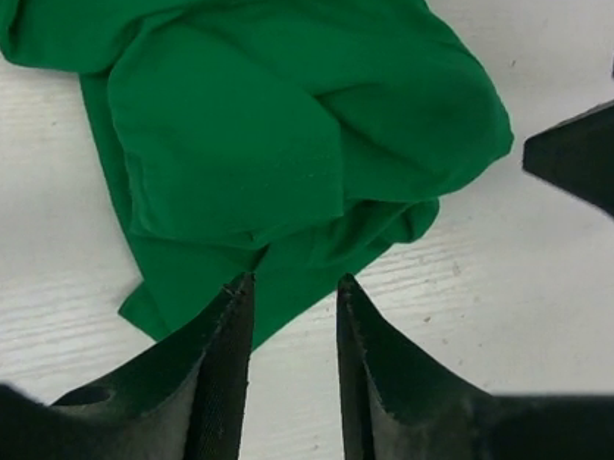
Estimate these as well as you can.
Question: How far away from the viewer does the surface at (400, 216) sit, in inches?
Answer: 10.1

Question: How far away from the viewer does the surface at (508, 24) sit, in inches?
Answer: 10.7

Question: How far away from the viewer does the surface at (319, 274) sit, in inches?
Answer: 10.2

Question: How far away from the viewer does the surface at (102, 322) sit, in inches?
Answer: 9.9

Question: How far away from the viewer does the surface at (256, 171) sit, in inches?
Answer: 7.6

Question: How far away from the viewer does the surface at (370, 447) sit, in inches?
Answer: 2.7

